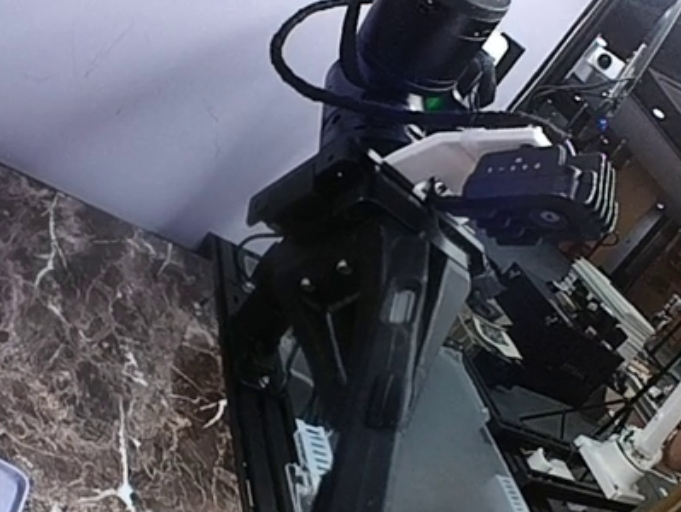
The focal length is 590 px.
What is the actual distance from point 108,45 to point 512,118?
62.3cm

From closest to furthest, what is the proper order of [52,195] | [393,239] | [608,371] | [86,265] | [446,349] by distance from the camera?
[393,239], [86,265], [52,195], [446,349], [608,371]

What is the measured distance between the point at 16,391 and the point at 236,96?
19.04 inches

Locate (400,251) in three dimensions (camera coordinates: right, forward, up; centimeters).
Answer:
(2.3, 22.6, 0.2)

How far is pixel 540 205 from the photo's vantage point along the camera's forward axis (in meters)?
0.196

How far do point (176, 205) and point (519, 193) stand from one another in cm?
69.2

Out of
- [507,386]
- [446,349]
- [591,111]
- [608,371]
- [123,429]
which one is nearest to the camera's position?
[123,429]

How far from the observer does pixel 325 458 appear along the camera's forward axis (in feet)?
2.010

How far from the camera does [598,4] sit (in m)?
0.787

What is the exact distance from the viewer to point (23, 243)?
0.567 metres

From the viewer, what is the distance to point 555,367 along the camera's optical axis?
144.06 inches

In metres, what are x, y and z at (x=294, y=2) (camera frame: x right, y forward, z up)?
(-0.057, 0.706, 0.327)

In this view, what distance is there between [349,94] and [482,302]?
3.720 metres

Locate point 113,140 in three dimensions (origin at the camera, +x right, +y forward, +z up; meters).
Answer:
(-0.307, 0.746, 0.158)

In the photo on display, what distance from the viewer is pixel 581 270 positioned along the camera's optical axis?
4954 millimetres

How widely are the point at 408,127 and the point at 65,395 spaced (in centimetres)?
36.9

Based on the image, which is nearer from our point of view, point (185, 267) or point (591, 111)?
point (185, 267)

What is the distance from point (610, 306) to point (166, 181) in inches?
178.01

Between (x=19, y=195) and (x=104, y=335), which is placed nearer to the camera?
(x=104, y=335)

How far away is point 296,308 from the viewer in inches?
9.51

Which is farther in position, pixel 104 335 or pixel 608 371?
pixel 608 371

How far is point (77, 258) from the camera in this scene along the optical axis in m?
0.611

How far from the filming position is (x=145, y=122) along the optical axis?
0.744 m
